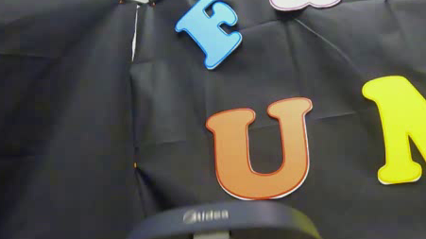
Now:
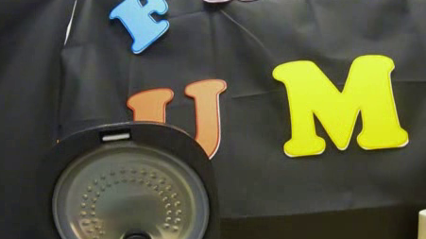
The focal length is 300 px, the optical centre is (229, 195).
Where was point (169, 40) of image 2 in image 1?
[244, 53]
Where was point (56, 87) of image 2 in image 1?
[128, 107]
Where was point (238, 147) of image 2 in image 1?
[328, 174]
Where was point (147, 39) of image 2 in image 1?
[220, 53]
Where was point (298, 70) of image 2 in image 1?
[389, 86]
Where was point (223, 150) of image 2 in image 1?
[312, 177]
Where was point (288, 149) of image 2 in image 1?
[382, 176]
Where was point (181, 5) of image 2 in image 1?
[251, 14]
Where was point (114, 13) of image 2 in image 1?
[180, 26]
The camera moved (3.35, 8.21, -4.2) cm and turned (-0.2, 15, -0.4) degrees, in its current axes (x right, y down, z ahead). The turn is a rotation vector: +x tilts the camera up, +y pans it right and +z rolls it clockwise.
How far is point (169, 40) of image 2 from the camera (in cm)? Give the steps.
In image 1: (244, 53)
Lens distortion: too large to triangulate
Estimated depth: about 81.4 cm
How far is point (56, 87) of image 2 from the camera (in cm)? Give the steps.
In image 1: (128, 107)
Lens distortion: too large to triangulate
Estimated depth: about 84.7 cm
